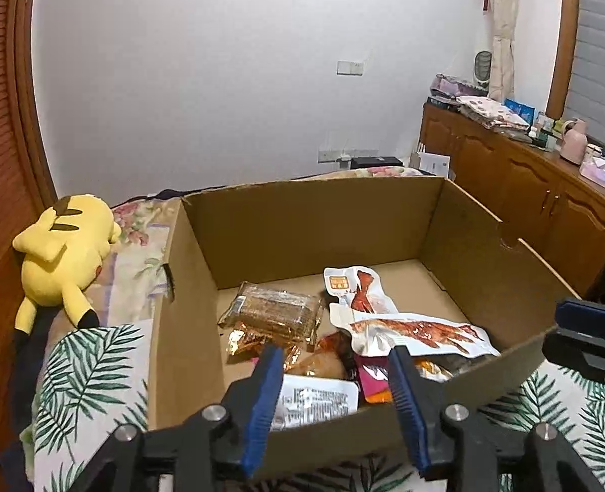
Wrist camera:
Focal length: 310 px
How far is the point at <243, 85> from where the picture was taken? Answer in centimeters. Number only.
161.9
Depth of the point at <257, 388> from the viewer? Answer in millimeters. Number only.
92
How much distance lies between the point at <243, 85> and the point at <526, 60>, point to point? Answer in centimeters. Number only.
178.2
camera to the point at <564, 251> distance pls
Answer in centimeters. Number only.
105.3
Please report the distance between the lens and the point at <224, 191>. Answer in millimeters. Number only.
298
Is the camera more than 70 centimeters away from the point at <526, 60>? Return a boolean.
True
